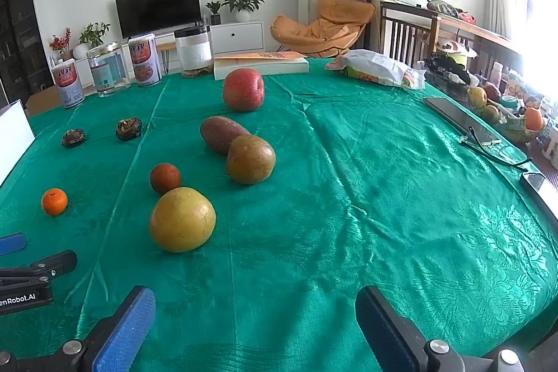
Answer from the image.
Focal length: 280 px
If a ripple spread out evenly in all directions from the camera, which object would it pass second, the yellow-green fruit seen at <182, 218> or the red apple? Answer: The red apple.
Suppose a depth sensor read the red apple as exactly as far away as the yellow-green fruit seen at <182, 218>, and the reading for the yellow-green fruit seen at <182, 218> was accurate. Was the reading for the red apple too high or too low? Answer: Too low.
